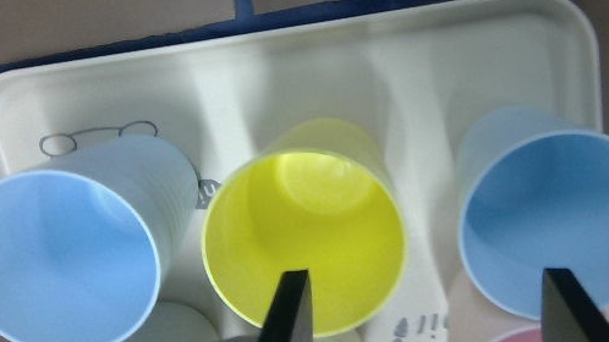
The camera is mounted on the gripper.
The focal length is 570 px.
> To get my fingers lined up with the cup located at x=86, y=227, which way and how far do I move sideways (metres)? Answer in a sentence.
Measured left/right from the fingertips, the cup located at x=86, y=227 sits 0.15 metres to the left.
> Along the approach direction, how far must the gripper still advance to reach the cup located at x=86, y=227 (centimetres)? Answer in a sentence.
Along where the gripper points, the separation between its tips and the cup located at x=86, y=227 is 10 centimetres.
